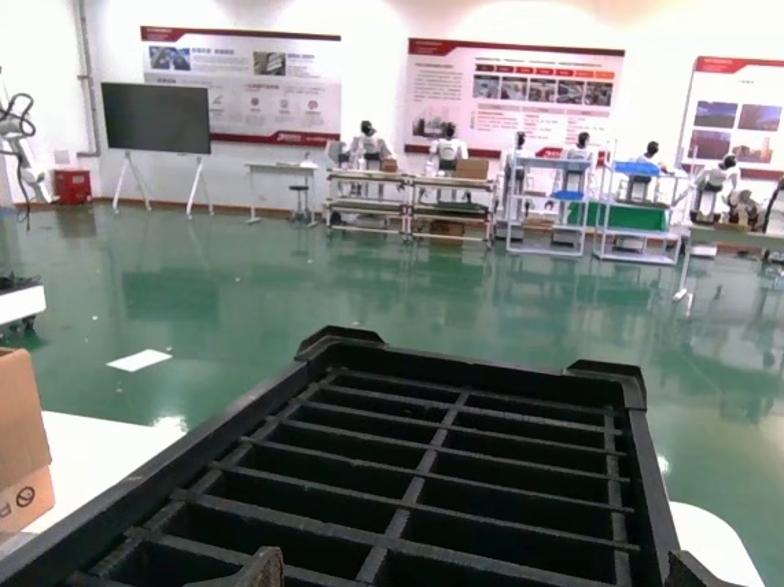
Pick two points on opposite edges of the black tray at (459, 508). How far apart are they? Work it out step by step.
True size ≈ 34.8 cm
Edge pixels: (110, 489), (664, 497)
Size in pixels = √((664 − 110)² + (497 − 489)²) = 554 px
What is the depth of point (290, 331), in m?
3.246
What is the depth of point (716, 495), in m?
2.034
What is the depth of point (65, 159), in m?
6.431
